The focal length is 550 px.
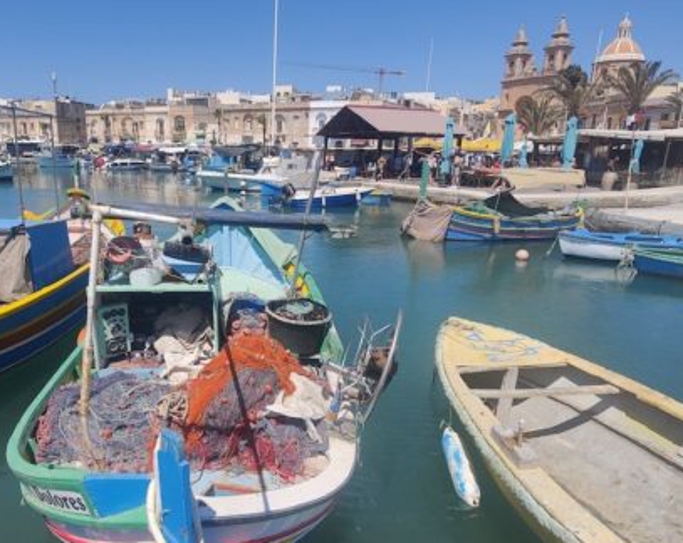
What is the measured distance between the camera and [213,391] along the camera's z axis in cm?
620

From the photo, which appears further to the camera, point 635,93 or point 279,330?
point 635,93

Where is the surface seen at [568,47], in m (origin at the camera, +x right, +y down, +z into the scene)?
(26.50, -26.75, 72.38)

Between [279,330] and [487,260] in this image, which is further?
[487,260]

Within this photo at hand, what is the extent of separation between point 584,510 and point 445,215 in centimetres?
2311

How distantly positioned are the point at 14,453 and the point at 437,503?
605 centimetres

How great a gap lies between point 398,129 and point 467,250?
1788cm

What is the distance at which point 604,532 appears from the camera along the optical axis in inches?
247

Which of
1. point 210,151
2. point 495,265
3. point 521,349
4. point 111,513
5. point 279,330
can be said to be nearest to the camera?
point 111,513

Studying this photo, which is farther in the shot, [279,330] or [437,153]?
[437,153]

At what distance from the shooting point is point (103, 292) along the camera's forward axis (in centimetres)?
765

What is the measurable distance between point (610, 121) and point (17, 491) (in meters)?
63.6

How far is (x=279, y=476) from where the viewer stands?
19.3ft

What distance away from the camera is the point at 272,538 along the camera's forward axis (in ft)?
17.8

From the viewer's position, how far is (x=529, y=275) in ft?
80.0

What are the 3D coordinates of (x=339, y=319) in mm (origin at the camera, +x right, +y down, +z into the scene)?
(-140, 1498, 17079)

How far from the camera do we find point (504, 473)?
7.54 meters

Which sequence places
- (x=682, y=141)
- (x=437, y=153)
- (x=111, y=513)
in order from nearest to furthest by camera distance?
(x=111, y=513), (x=682, y=141), (x=437, y=153)

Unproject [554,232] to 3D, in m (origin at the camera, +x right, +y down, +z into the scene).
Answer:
(10.54, -1.92, 29.99)

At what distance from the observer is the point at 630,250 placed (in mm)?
24789

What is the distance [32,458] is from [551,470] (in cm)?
742

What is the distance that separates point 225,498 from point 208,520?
35 centimetres

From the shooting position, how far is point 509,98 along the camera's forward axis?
75.3 metres
